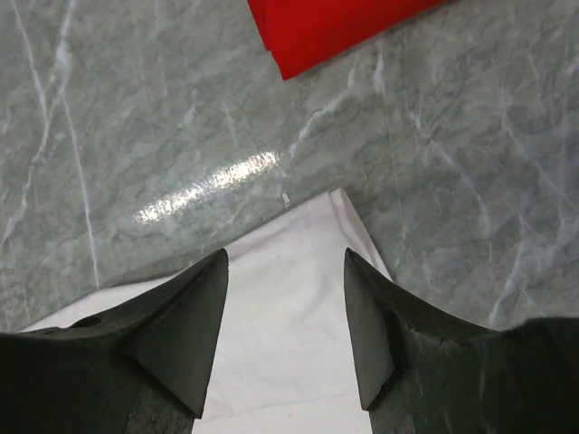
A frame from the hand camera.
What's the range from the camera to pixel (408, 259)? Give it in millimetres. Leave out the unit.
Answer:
219
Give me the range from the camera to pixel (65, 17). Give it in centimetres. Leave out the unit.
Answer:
23.9
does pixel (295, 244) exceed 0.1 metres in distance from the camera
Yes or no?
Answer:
Yes
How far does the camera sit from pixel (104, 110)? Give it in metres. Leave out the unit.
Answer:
0.246
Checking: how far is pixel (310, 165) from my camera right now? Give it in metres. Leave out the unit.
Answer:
0.221
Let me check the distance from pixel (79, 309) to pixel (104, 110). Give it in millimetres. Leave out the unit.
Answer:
156
